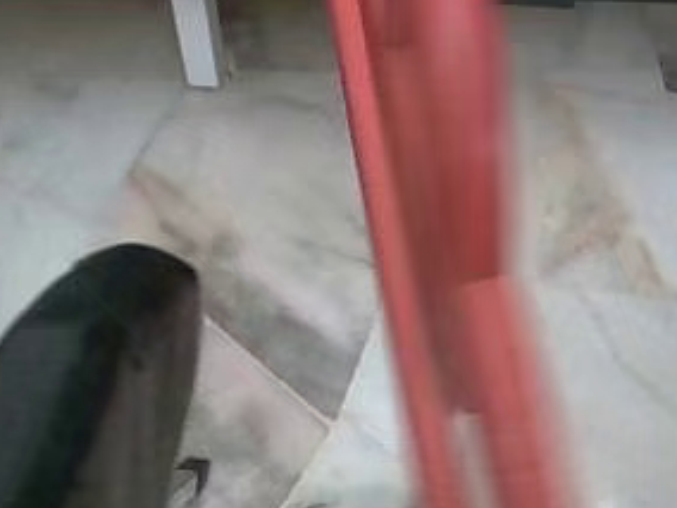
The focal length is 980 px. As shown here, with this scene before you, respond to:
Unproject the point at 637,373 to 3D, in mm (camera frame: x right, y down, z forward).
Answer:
(275, 110, 883)

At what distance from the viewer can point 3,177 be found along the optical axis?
102.2 cm

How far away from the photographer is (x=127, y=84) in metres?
1.089

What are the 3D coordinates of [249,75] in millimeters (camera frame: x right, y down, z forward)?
(-99, -200, 1092)

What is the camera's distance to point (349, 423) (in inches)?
34.06

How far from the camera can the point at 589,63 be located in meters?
1.090

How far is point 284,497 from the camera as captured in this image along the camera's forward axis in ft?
2.723

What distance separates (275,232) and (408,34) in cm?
88.6

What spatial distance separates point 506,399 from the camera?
0.273ft

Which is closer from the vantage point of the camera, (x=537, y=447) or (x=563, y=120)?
(x=537, y=447)

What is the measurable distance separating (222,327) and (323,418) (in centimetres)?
13.2

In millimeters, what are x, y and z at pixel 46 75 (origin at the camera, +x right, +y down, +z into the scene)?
(-324, -199, 1098)

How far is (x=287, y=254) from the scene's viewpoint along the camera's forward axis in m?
0.963

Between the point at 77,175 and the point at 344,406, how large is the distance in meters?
0.380

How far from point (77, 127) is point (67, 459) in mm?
1032

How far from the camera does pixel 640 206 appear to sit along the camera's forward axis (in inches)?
38.69

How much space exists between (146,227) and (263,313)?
0.156 meters

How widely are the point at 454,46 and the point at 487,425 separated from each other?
0.035 metres

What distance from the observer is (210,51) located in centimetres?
102.0
